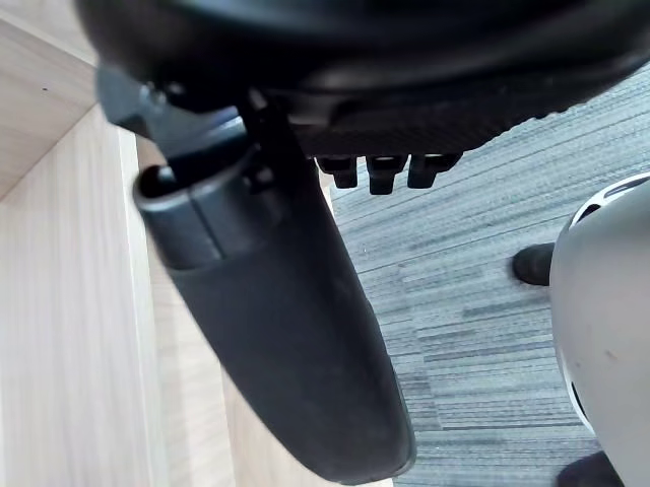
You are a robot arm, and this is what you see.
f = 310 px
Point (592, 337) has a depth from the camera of 13.1 centimetres.
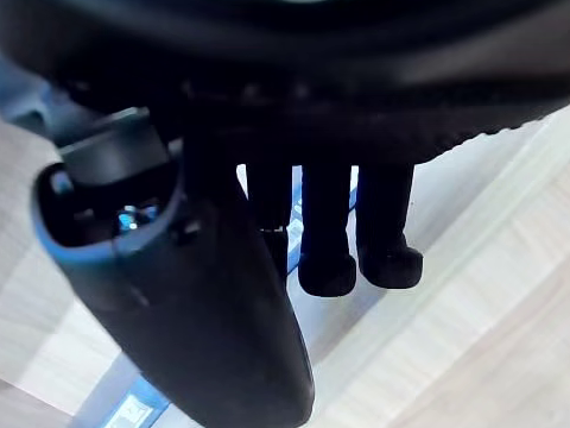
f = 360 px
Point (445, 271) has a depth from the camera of 14.1 centimetres.
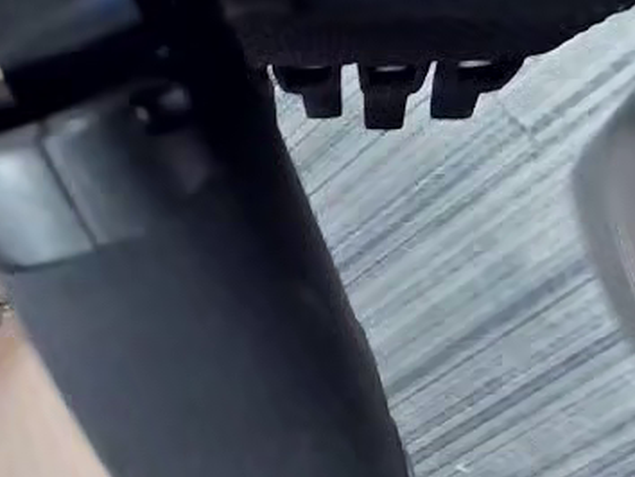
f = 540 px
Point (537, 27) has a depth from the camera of 6.8 centimetres.
